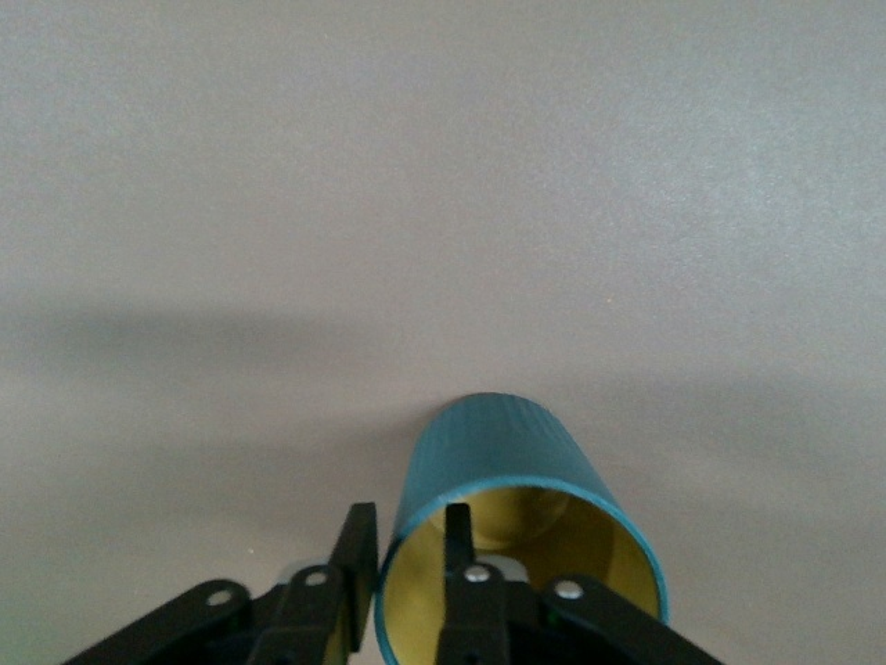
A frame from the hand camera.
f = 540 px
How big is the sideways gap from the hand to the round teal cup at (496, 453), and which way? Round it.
1 inch right.

